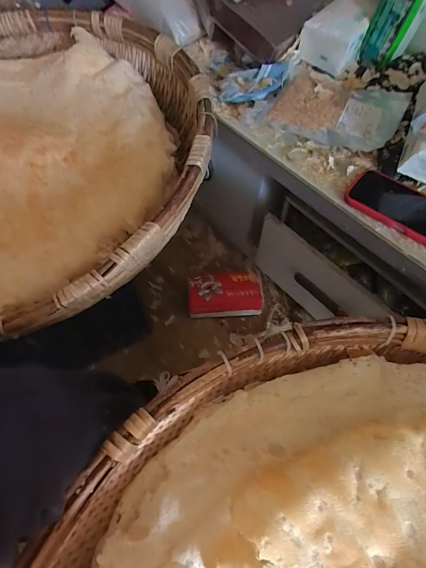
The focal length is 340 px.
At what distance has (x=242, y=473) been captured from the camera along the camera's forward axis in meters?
0.349

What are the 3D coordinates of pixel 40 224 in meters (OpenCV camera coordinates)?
(-0.263, -0.091, 0.523)

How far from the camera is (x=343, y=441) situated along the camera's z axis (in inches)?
13.56

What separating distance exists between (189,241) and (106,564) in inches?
28.90

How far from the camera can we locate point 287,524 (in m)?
0.300

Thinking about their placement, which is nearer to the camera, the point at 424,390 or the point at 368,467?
the point at 368,467

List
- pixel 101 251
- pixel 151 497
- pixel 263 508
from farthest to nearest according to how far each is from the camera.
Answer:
pixel 101 251, pixel 151 497, pixel 263 508

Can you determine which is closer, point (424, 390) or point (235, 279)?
point (424, 390)

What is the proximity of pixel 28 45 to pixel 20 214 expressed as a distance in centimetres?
47.1

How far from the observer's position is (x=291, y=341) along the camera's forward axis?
1.244ft

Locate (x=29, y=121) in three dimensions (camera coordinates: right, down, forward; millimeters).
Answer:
(-339, -301, 634)

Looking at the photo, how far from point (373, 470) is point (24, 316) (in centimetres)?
38.0

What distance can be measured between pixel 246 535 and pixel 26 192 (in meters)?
0.557

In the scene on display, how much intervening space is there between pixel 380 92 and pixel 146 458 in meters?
0.655

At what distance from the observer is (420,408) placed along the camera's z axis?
1.196 ft

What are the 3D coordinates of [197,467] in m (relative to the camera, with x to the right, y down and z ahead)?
(-0.016, 0.193, 0.359)

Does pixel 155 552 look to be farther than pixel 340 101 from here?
No

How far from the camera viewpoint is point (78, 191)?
0.549 metres

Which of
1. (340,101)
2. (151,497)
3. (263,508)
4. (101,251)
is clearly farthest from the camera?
(340,101)

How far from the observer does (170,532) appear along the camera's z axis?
1.067ft

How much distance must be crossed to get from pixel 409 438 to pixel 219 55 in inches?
28.10

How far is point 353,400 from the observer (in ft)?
1.269

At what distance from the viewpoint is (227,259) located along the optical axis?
92.0 cm
